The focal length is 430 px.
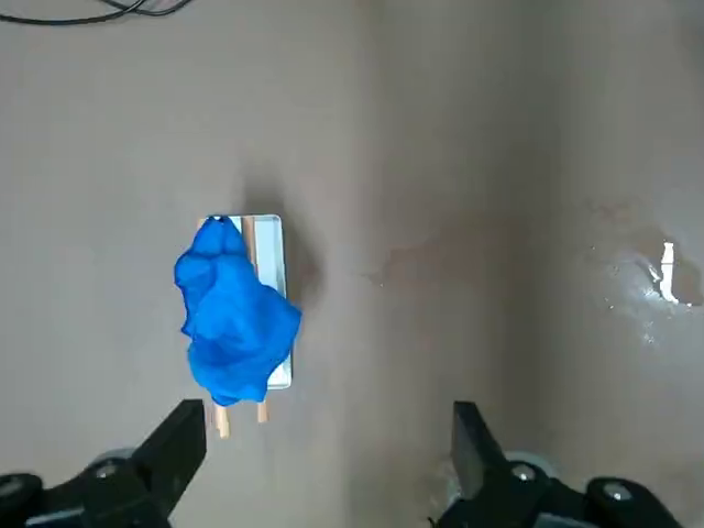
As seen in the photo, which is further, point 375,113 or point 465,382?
point 465,382

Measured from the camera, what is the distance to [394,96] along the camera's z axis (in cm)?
55.8

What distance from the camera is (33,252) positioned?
1.826 ft

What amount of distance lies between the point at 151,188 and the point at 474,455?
0.556 meters

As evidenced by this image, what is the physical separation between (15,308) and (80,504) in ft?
2.035

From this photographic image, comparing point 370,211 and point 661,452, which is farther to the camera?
point 661,452

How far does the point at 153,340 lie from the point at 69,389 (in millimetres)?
137

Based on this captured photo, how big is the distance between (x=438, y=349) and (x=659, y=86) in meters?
0.472

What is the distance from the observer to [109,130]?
21.35 inches

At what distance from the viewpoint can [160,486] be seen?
11.1 cm

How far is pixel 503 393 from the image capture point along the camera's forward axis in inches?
24.65

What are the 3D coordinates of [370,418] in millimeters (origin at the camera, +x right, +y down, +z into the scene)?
(24, 216, 619)

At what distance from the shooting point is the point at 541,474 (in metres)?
0.096

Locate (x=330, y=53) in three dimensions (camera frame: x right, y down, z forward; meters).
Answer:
(-0.030, -0.279, 0.546)

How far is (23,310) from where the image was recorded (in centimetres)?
56.6

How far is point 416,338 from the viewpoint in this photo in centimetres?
60.6

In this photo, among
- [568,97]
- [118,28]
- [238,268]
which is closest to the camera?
[238,268]

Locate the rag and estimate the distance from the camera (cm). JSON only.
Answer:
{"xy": [232, 314], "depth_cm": 42.5}
